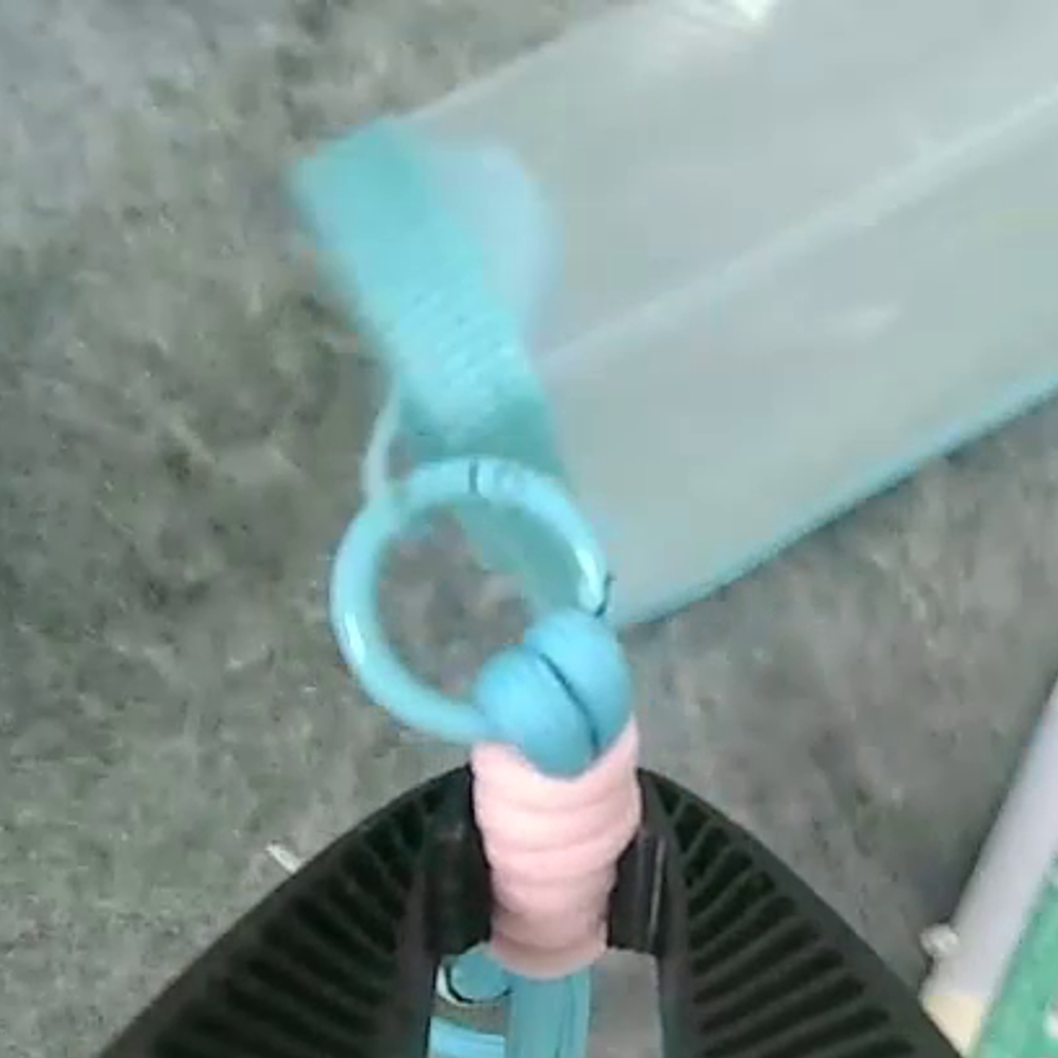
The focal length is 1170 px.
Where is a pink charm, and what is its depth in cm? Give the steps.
Location: (556, 857)
Edge pixels: (489, 863), (625, 845)
Size in pixels = sqrt((625 - 489)^2 + (863 - 845)^2) = 137 px
True size: about 1.4 cm
Depth = focal length * true size / size in pixels = 1170 * 1.4 / 137 = 12.0 cm
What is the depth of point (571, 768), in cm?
11.2
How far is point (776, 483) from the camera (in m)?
0.22
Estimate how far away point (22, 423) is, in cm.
19.7
